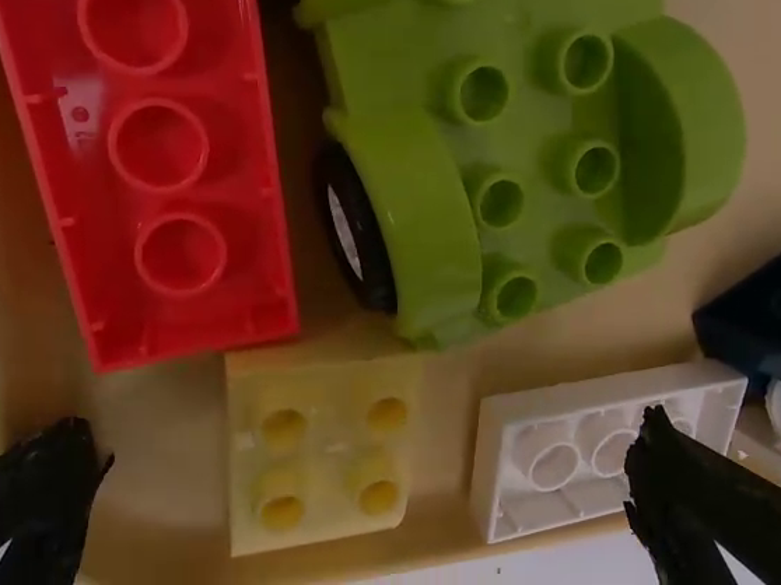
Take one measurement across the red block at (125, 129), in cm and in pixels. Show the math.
Real span: about 3.1 cm
Endpoints: (27, 142), (269, 111)
Span in the image = sqrt((269 - 27)^2 + (142 - 111)^2) = 244 px
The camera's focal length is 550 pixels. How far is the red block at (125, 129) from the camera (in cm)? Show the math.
Distance from the camera = focal length * real span / span in the image = 550 * 3.1 / 244 = 7.0 cm
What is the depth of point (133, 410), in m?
0.099
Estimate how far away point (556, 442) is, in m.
0.121
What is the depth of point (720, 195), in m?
0.082
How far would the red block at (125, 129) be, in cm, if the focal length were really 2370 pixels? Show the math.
Distance from the camera = focal length * real span / span in the image = 2370 * 3.1 / 244 = 30.1 cm
